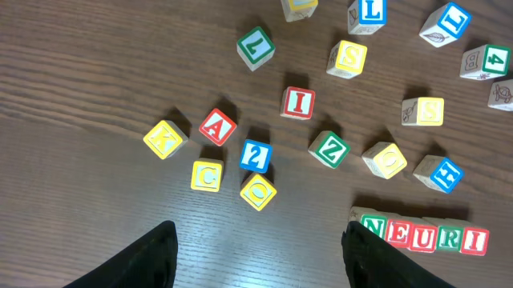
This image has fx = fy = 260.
The separation between the fingertips and the blue-framed block at pixel (252, 166) measures 7.0 inches.
The hand-frame displacement from the fingertips to the green-faced cube at pixel (255, 46) is 0.1 inches left, 1.8 inches up and 8.4 inches forward.
The estimated depth of the yellow block at pixel (259, 191) from the camera is 10.9 inches.
